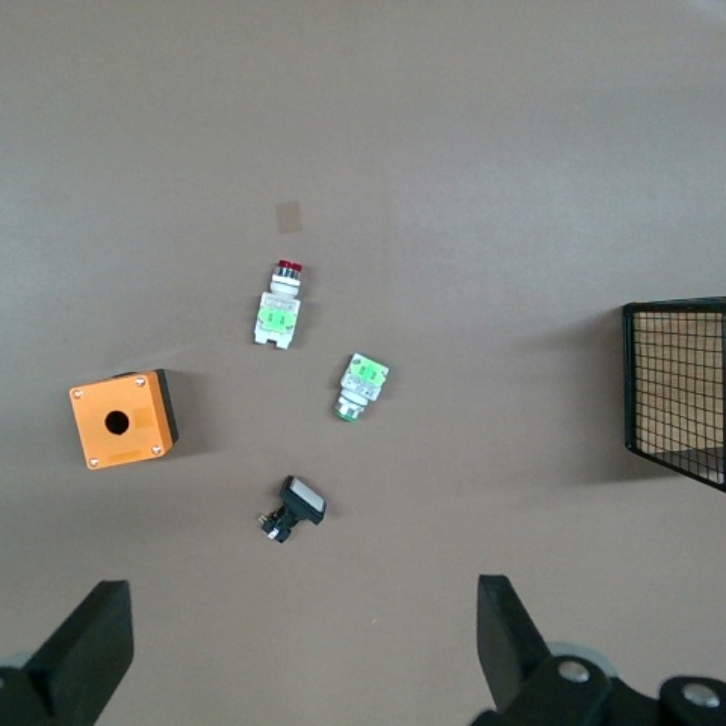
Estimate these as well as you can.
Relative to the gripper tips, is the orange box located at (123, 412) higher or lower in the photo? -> Higher
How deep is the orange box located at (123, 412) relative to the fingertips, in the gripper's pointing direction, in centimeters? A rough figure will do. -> About 37 cm
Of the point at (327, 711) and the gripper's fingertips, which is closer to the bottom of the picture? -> The point at (327, 711)
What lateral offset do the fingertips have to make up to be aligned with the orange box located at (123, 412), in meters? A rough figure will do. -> 0.19 m to the left
